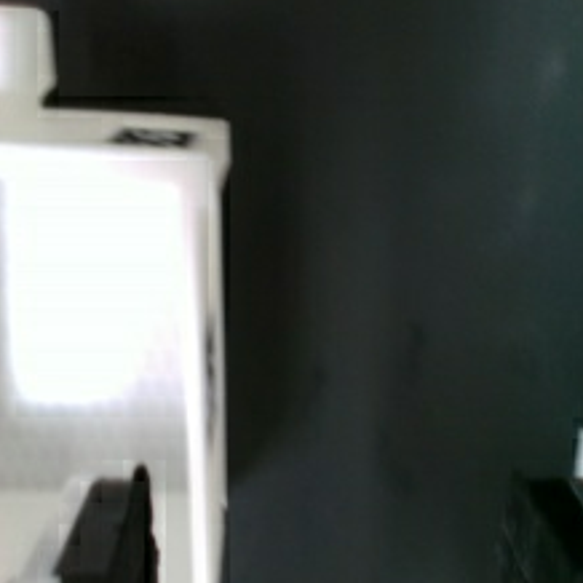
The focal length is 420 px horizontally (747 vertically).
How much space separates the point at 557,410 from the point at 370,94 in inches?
4.20

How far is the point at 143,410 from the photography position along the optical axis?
0.163 metres

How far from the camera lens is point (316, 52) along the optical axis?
14.4 cm

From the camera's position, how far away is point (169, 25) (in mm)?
141

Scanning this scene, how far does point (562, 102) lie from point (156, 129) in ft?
0.460

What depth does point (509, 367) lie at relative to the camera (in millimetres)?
167

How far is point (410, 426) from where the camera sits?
169 mm

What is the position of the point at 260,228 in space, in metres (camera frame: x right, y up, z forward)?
(-0.011, 0.013, 0.153)

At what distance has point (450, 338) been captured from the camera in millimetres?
163

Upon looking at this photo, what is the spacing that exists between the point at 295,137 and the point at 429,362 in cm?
7.2

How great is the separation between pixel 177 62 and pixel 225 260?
0.041m

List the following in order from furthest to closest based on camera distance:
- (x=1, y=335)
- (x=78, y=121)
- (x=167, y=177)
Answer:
1. (x=1, y=335)
2. (x=78, y=121)
3. (x=167, y=177)

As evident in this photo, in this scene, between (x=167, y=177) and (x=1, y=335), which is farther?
(x=1, y=335)

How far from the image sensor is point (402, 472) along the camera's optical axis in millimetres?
173

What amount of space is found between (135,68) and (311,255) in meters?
0.070

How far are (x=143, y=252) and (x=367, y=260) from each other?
8.2 centimetres

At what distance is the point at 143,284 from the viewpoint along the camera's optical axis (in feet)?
0.508

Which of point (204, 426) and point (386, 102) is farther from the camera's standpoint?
point (386, 102)

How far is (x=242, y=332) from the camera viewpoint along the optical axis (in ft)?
0.525

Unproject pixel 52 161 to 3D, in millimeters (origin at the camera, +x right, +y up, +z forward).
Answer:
(-57, 17, 102)

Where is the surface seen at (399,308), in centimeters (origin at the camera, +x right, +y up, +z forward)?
(4.1, -0.4, 16.1)

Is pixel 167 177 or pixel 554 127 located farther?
pixel 554 127

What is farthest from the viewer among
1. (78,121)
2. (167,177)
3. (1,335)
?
(1,335)
